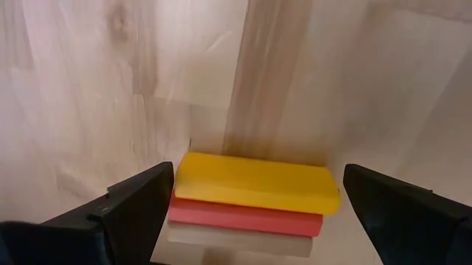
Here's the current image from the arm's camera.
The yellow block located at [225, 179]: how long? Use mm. Best guess, 76 millimeters.
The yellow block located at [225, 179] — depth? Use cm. Estimated at 11.0 centimeters.
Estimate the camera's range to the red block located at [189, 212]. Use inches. Looks like 4.4 inches.
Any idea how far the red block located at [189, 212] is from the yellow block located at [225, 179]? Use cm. About 2.4 centimeters, straight-line.
